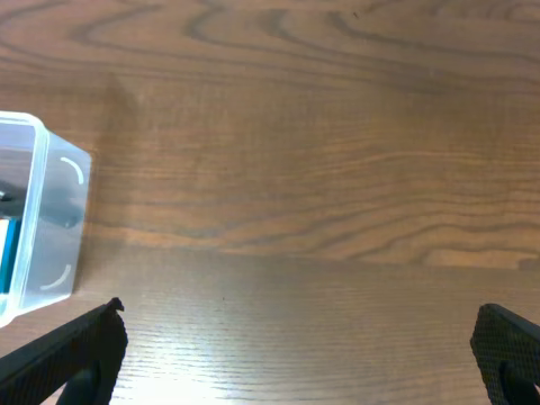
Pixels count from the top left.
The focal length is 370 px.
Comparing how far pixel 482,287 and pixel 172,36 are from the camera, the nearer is pixel 482,287.
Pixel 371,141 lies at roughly 40.2 cm from the camera.
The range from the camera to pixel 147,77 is 43.7 cm.
